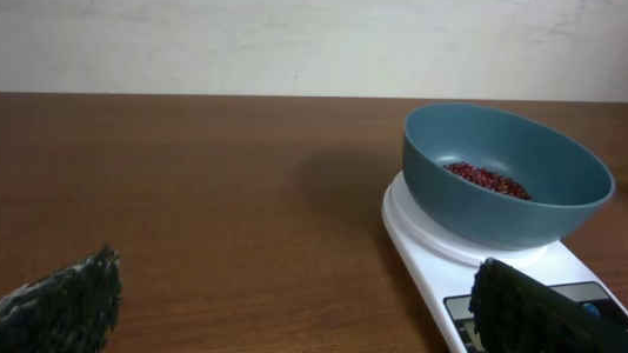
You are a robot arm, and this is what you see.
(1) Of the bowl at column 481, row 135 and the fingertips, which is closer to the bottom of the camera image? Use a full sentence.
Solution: The fingertips are closer to the bottom edge than the bowl at column 481, row 135.
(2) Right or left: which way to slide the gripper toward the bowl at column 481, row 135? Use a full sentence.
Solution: Measured against the claw, the bowl lies right.
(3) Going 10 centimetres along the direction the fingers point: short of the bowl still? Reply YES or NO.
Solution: YES
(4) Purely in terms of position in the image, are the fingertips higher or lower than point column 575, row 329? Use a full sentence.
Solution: In the image, the fingertips appear higher than point column 575, row 329.
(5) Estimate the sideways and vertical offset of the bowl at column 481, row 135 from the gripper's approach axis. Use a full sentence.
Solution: Go 18.7 centimetres right and 9.8 centimetres down.
